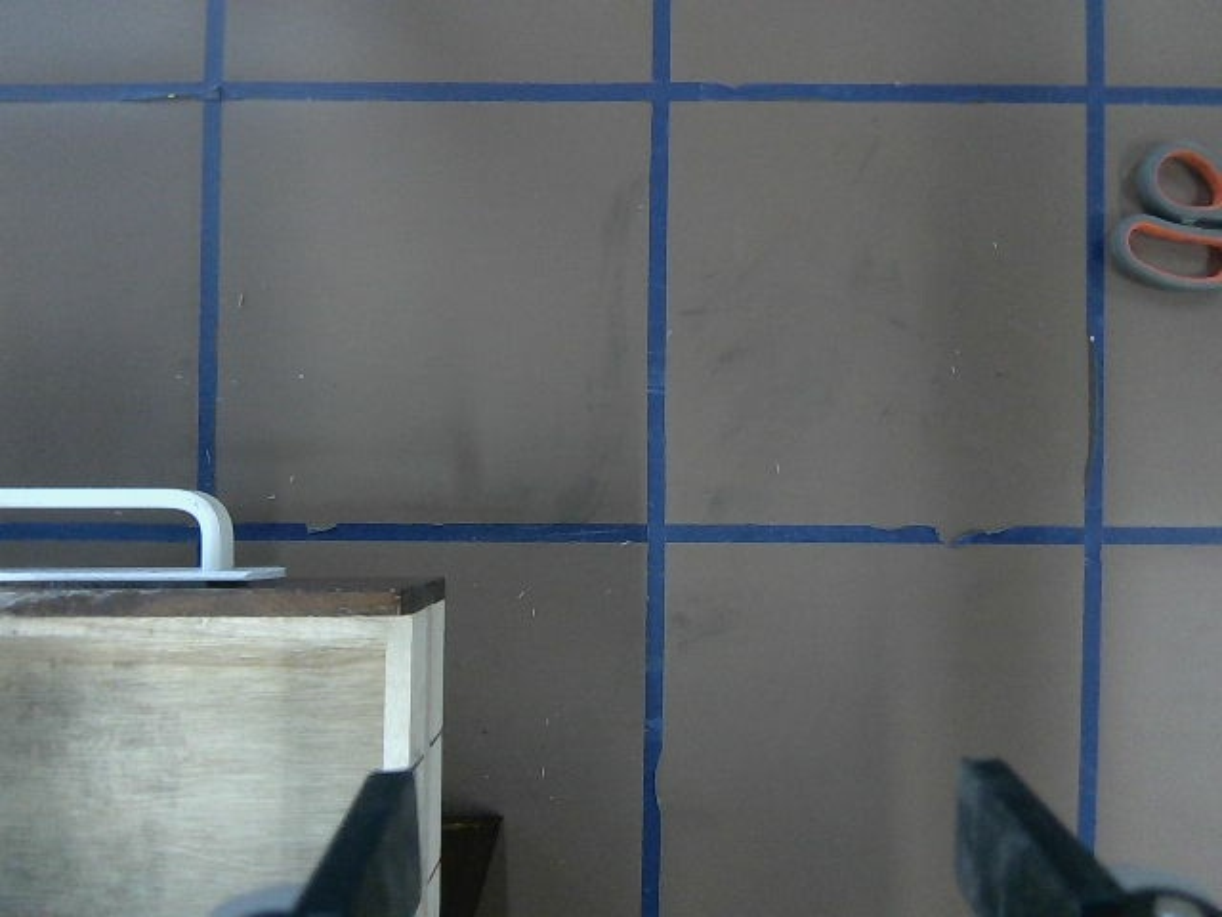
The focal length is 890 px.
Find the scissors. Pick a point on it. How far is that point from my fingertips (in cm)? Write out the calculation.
Where the fingertips would meet: at (680, 781), depth ≈ 16.0 cm
Scissors: at (1173, 220), depth ≈ 47.1 cm
Ahead = object depth − fingertip depth = 47.1 − 16.0 = 31.1 cm
Right of the fingertips ≈ 28.7 cm
Down from the fingertips ≈ -18.7 cm
Straight-line distance = √(ahead² + right² + down²) = √(31.1² + 28.7² + (-18.7)²) = 46.3 cm
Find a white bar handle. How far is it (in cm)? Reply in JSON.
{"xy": [210, 514], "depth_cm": 32.5}
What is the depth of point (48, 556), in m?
0.48
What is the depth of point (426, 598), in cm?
33.4
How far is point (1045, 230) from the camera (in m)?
0.47
